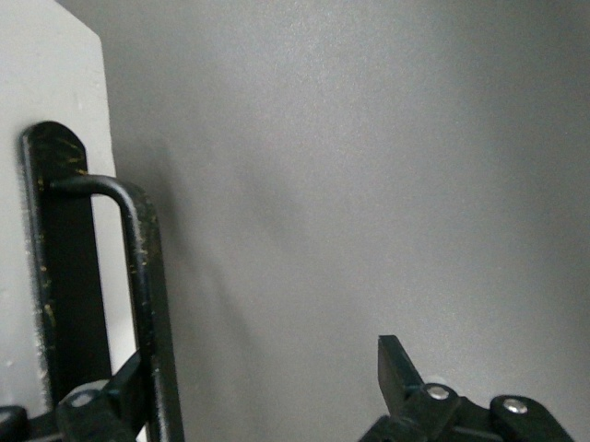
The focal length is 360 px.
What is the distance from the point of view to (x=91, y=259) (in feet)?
0.475

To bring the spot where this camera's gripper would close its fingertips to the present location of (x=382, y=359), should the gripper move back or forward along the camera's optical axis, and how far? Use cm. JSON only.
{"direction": "back", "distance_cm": 1.9}

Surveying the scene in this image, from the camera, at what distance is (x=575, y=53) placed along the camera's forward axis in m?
0.254

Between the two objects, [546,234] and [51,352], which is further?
[546,234]

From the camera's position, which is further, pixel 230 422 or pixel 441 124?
pixel 230 422

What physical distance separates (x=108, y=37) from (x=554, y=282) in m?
0.386

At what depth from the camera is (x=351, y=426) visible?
0.276 metres

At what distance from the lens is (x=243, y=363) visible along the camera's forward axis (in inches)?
11.03

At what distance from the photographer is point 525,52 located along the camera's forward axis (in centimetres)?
25.6

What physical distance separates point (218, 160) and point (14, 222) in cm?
16.5

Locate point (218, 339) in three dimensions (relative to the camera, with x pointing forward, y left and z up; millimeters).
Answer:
(281, 62, -90)

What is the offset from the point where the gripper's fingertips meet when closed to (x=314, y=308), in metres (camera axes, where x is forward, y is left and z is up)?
(0.110, -0.023, -0.002)

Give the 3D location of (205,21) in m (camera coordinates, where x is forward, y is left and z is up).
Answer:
(0.269, 0.070, 0.155)

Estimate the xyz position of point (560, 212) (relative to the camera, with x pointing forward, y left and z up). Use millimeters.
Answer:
(259, -192, 9)

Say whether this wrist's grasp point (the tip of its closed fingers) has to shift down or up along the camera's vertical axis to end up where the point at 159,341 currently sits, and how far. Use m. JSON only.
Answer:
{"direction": "up", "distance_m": 0.021}

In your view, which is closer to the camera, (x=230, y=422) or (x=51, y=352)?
(x=51, y=352)

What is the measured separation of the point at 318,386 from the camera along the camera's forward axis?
0.908 feet

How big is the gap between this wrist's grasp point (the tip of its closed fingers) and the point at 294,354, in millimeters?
120

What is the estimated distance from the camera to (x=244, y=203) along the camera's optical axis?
27.4cm

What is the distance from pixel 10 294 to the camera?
0.117 m

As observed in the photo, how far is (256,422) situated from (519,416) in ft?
0.770

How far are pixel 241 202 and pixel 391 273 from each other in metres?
0.126

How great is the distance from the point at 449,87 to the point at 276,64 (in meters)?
0.129

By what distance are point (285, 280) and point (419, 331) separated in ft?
0.357

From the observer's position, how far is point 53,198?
0.132m
